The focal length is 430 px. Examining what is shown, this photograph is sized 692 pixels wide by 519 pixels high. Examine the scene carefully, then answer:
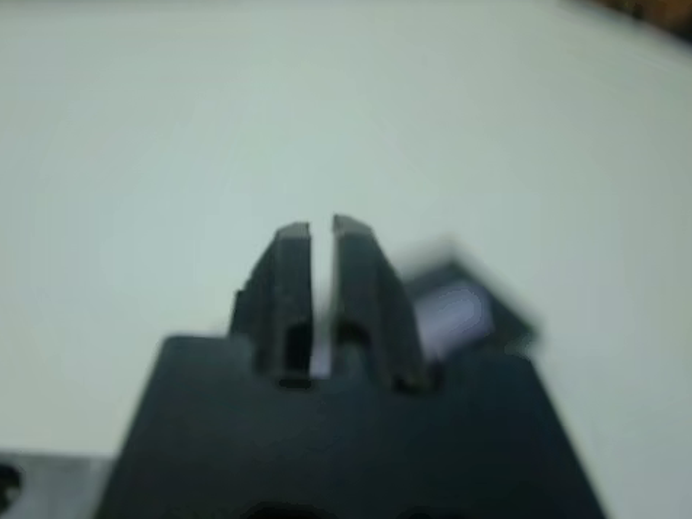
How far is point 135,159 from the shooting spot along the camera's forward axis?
260mm

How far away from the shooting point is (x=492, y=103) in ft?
1.270

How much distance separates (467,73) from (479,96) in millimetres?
55

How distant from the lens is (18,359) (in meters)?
0.158

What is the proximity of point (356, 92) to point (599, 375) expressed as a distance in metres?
0.282

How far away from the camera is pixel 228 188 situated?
251 millimetres

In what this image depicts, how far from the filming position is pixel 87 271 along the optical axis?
0.631 ft

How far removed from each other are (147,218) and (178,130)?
0.096 metres

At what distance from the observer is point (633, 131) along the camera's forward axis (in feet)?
1.246

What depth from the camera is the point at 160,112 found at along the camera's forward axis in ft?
0.997

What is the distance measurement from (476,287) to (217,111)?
0.764ft

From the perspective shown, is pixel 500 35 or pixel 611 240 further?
pixel 500 35

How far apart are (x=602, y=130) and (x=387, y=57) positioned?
20.8cm

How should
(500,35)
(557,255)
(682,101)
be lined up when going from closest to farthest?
1. (557,255)
2. (682,101)
3. (500,35)

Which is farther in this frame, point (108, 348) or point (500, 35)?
point (500, 35)

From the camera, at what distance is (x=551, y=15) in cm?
65.2

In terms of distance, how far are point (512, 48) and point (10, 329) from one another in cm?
54.5

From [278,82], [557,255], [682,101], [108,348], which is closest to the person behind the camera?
[108,348]

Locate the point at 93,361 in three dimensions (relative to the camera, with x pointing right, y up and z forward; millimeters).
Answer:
(-99, -40, 162)

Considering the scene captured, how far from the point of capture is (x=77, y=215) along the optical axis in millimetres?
218

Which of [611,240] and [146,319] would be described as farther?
[611,240]

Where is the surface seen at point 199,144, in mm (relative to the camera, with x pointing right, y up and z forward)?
(-97, 77, 281)

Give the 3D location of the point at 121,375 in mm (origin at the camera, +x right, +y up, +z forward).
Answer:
(-86, -45, 159)
